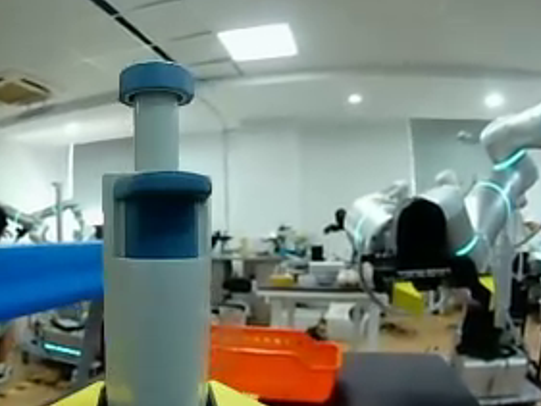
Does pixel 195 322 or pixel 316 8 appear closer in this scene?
pixel 195 322

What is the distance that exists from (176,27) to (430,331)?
11.928ft

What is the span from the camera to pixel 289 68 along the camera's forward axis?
402.0 cm

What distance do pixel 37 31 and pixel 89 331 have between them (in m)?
3.02

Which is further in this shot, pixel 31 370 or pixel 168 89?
pixel 31 370

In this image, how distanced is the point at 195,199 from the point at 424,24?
3575 millimetres

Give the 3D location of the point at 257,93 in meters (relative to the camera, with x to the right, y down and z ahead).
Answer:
(-0.111, -1.223, 4.492)

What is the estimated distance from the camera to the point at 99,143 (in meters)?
5.98

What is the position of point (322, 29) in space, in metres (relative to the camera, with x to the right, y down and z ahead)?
(0.505, -1.433, 3.219)

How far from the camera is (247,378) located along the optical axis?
0.63 meters

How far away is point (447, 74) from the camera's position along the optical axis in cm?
386.2

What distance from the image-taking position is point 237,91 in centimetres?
437.5

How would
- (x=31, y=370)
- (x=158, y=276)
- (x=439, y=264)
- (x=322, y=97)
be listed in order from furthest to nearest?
(x=322, y=97)
(x=31, y=370)
(x=439, y=264)
(x=158, y=276)

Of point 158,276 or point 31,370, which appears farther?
point 31,370

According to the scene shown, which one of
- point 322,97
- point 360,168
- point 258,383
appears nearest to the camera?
point 258,383

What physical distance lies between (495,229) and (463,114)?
5.07 meters

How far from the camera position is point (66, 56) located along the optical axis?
3.17m

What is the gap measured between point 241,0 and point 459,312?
4181 mm

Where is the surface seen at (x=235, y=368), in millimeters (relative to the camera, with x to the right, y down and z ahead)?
(-47, 268, 629)

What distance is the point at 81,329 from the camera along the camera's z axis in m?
2.54

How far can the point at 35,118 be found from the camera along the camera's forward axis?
432.3 centimetres

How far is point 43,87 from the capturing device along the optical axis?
375.5 cm

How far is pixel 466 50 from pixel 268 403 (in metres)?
3.90
